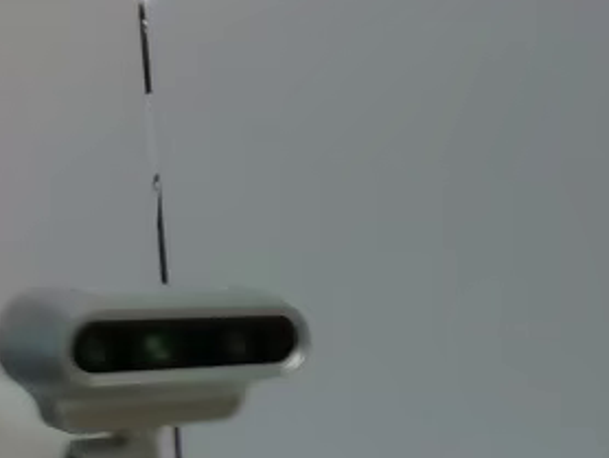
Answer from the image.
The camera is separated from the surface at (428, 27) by 895 mm.
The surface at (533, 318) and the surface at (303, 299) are 161 mm apart.
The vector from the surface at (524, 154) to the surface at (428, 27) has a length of 108 mm.
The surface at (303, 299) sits 878 mm from the camera.
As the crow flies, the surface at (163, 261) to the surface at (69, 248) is 58 mm.
